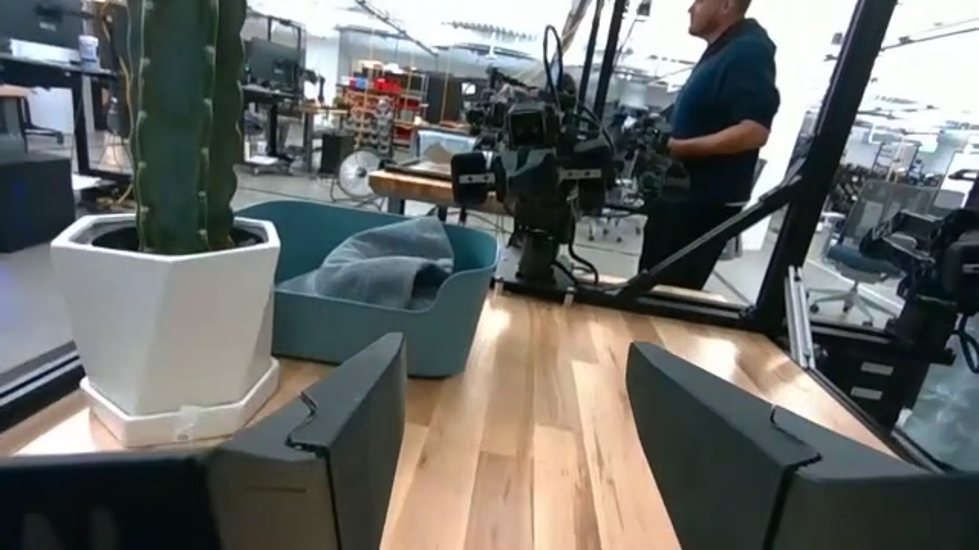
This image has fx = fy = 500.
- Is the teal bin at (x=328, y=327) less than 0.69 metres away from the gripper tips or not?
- Yes.
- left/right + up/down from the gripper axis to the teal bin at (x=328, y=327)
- Left by 0.160 metres, down by 0.137 metres.
